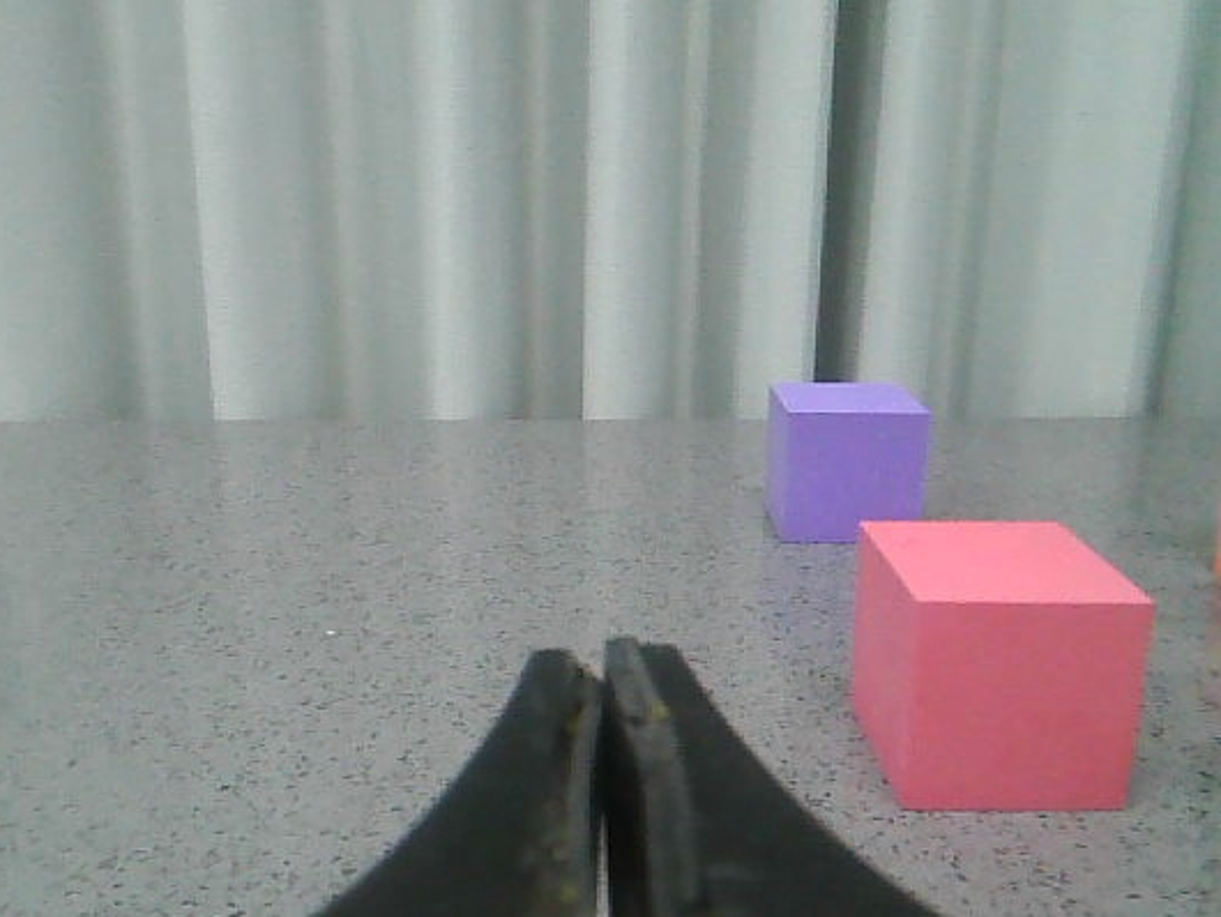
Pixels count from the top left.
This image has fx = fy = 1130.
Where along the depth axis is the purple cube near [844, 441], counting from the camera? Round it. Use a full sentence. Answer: The camera is separated from the purple cube near [844, 441] by 48 cm.
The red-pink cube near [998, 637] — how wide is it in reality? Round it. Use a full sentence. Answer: Width-wise, the red-pink cube near [998, 637] comes in at 8 cm.
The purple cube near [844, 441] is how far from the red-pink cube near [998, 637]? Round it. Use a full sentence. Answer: In the real scene, the red-pink cube near [998, 637] and the purple cube near [844, 441] are separated by 20 cm, point to point.
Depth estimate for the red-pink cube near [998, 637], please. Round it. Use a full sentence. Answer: The red-pink cube near [998, 637] is at a depth of 29 cm.
